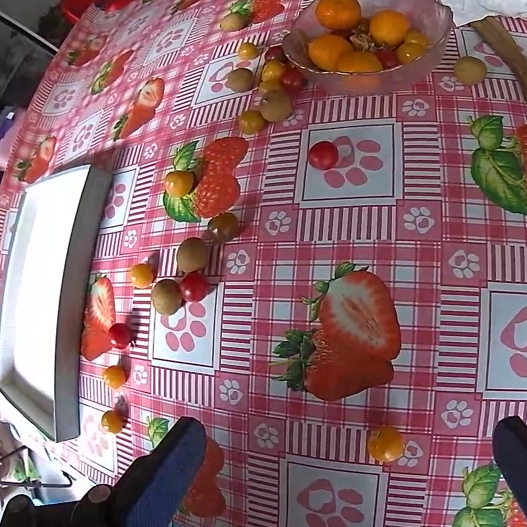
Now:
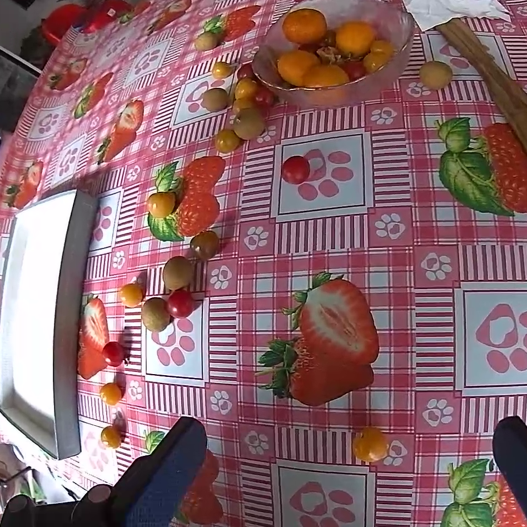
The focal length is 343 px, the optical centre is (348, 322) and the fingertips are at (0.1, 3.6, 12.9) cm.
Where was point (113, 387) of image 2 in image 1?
[117, 370]
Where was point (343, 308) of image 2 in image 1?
[366, 301]
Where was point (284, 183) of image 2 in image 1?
[310, 169]
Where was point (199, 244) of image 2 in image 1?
[218, 226]
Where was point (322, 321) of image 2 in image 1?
[343, 313]
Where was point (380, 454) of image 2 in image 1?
[395, 454]
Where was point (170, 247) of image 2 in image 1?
[185, 227]
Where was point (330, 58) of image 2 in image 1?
[363, 45]
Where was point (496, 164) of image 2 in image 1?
out of view
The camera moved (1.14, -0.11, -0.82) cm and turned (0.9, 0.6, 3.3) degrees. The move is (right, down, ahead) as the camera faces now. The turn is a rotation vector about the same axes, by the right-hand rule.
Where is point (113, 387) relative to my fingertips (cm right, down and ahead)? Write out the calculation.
Match in image 1: (117, 370)
Lens distortion: too large to triangulate
Estimated depth ≈ 25.4 cm
Right of the camera ≈ -21.4 cm
Down from the camera ≈ 5.9 cm
Offset = (right, down, depth) - fingertips = (-21.4, 5.9, 25.4) - (0.1, 3.6, 12.9) = (-21.5, 2.3, 12.5) cm
Between the fingers? no
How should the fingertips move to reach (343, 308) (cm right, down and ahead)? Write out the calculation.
Match in image 1: (366, 301)
Lens distortion: small
Corrected for the turn = (366, 301) rotated by (-0.9, -0.6, -3.3) degrees = (361, 306)
Disparity in x = 361 - 343 = 18 px
Pixels from centre = 361 - 348 = 13 px
Depth = (focal length · move right - pixels from centre · move ahead) / disparity = (343 · 1.14 - 13 · (-0.82)) / 18 = (391.02 - (-10.66)) / 18 = 401.68 / 18 = 22.3 cm
Right of the camera = (x - centre x) · depth / focal length = (343 - 348) · 22.3 / 343 = -0.3 cm
Down from the camera = (y - centre y) · depth / focal length = (308 - 322) · 22.3 / 343 = -0.9 cm
Offset = (right, down, depth) - fingertips = (-0.3, -0.9, 22.3) - (0.1, 3.6, 12.9) = (-0.4, -4.5, 9.4) cm
Between the fingers? no
